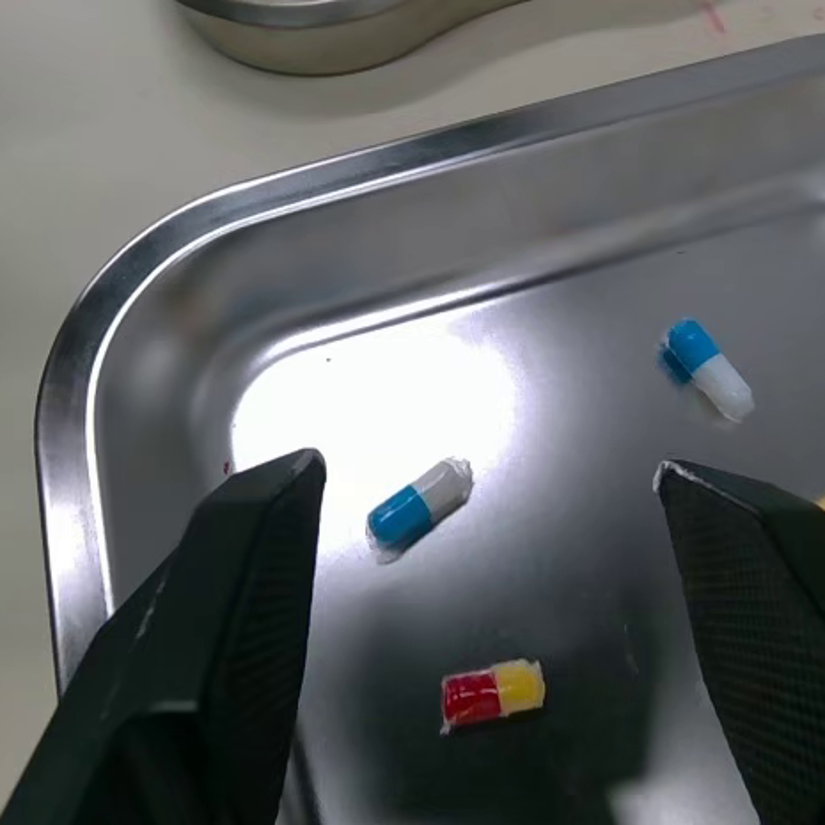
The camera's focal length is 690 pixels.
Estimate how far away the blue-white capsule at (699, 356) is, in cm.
14.4
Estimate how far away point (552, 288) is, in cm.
16.2
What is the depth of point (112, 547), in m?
0.116
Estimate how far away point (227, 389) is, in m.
0.147
